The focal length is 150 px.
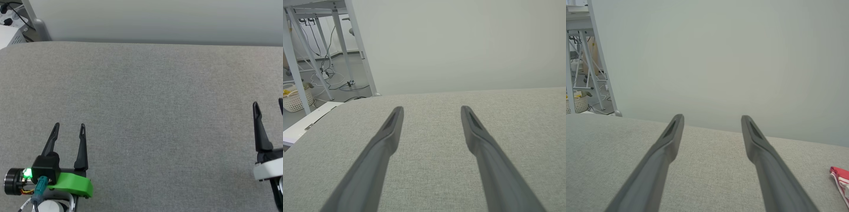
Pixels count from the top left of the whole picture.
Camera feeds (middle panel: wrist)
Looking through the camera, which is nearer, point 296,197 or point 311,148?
point 296,197

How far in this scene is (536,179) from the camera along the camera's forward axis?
197 millimetres

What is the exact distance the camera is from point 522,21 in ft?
1.663

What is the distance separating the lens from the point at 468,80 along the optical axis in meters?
0.663

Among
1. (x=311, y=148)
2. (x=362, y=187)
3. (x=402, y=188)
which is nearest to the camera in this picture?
(x=362, y=187)

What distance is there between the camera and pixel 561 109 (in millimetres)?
314

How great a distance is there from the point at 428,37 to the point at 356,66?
1.977 metres

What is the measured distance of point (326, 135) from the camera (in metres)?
0.335

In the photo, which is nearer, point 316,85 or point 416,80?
point 416,80

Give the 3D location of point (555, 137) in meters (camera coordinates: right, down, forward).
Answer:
(0.238, 0.058, 0.249)

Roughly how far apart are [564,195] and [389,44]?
2.207 ft

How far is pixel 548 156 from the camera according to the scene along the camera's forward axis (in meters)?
0.222

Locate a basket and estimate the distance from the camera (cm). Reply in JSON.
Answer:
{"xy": [294, 98], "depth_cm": 114.8}

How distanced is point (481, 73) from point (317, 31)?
2.642 meters

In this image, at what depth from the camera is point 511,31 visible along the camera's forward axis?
530 mm

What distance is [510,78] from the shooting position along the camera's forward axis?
2.077 feet

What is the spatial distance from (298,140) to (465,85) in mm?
635

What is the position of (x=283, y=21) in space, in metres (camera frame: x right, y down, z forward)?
(-0.792, -0.474, 0.758)
